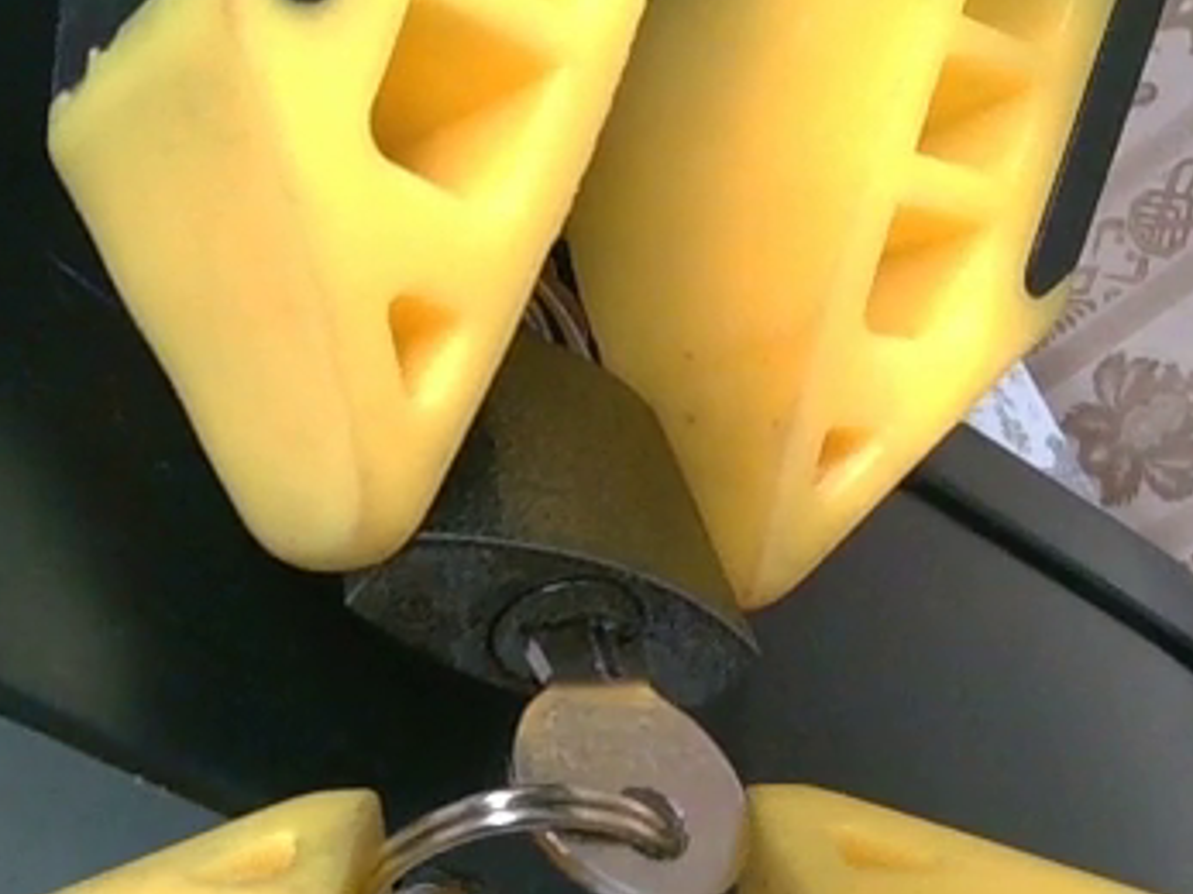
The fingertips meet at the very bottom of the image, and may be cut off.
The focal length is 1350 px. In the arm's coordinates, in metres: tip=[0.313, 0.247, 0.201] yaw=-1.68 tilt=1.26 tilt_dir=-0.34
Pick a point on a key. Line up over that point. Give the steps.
Key: pixel (599, 730)
Where the gripper would land: (570, 854)
Offset right in the image ≈ -0.005 m, after correcting for the viewing angle (in raw pixels, the point is right of the landing spot)
Offset up in the image ≈ 0.002 m
Image right, in the arm's axes = (cos(yaw), sin(yaw)) = (cos(-1.68), sin(-1.68)) = (-0.109, -0.994)
Image up, in the arm's axes = (-sin(yaw), cos(yaw)) = (0.994, -0.109)
Move = offset right · image right + offset up · image up = -0.005 · (-0.109, -0.994) + 0.002 · (0.994, -0.109) = (0.003, 0.005) m
Target = tip + move = (0.313, 0.247) + (0.003, 0.005) = (0.316, 0.252) m
Length of the move = √(0.003² + 0.005²) = 0.006 m
Lined up already (within 0.02 m)? 0.006 < 0.02, so yes
